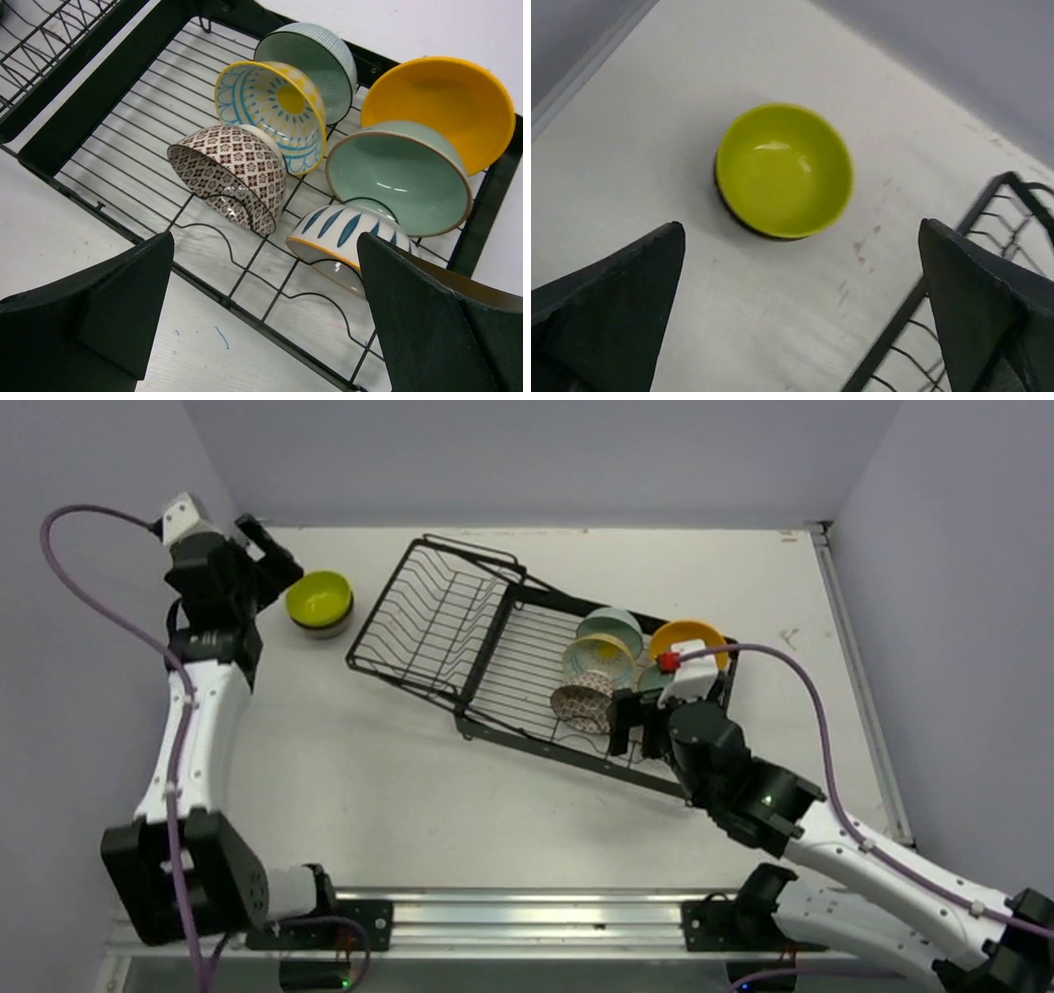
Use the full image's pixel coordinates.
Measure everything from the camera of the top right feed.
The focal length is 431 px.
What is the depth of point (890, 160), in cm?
47.8
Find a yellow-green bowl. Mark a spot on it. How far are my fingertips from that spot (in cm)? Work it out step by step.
Where the fingertips would meet: pixel (803, 228), depth ≈ 14.8 cm
Yellow-green bowl: pixel (783, 169), depth ≈ 39.3 cm
Ahead = object depth - fingertip depth = 39.3 - 14.8 = 24.5 cm
Right of the fingertips ≈ -3.1 cm
Down from the fingertips ≈ -1.2 cm
Straight-line distance = sqrt(ahead^2 + right^2 + down^2) = sqrt(24.5^2 + (-3.1)^2 + (-1.2)^2) = 24.7 cm
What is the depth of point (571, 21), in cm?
35.3
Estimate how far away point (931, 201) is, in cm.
48.2
